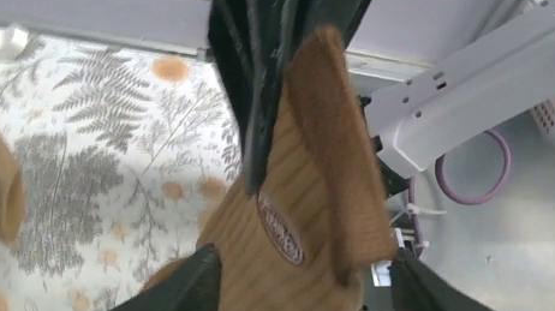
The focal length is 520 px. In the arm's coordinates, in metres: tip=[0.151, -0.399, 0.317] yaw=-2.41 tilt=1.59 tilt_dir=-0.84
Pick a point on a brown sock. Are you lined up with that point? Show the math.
Brown sock: pixel (299, 237)
Spot straight below the gripper: below the picture
Gap right in the picture ≈ 0.001 m
Gap up in the picture ≈ 0.015 m
Picture right, in the arm's axes = (cos(yaw), sin(yaw)) = (cos(-2.41), sin(-2.41)) = (-0.744, -0.668)
Picture up, in the arm's axes = (-sin(yaw), cos(yaw)) = (0.668, -0.744)
Move = gap right · picture right + gap up · picture up = 0.001 · (-0.744, -0.668) + 0.015 · (0.668, -0.744) = (0.009, -0.012) m
New position = tip + move = (0.151, -0.399) + (0.009, -0.012) = (0.160, -0.411) m
Distance to move = √(0.009² + (-0.012)²) = 0.015 m
Lined up (within 0.02 m)? 0.015 < 0.02, so yes
